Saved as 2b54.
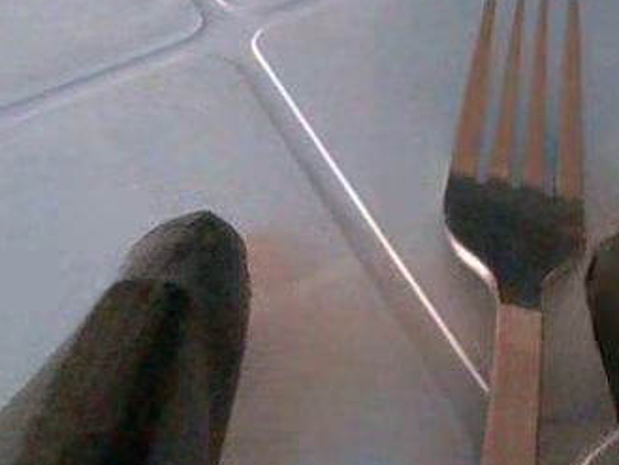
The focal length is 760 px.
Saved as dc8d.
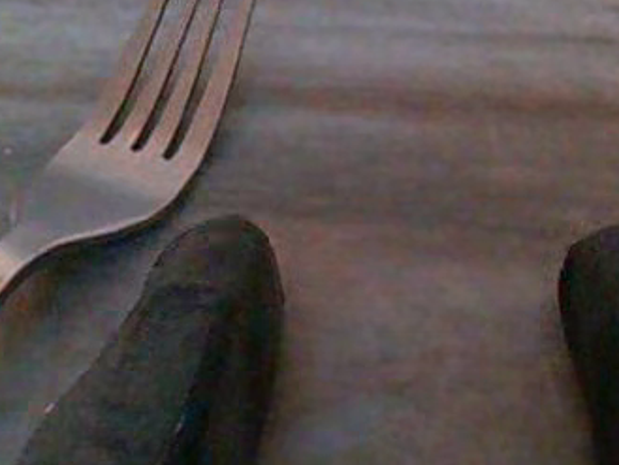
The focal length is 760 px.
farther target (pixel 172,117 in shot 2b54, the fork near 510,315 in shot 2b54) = pixel 172,117 in shot 2b54
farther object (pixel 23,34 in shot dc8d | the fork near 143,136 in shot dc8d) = pixel 23,34 in shot dc8d
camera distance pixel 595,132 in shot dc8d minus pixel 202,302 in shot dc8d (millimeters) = 56
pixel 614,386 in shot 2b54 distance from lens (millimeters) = 81
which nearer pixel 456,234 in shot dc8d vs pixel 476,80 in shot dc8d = pixel 456,234 in shot dc8d
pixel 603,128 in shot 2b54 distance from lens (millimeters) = 136
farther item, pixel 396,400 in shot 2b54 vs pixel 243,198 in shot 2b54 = pixel 243,198 in shot 2b54
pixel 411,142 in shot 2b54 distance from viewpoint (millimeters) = 133
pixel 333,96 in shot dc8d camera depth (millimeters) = 141
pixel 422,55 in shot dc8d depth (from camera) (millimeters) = 149
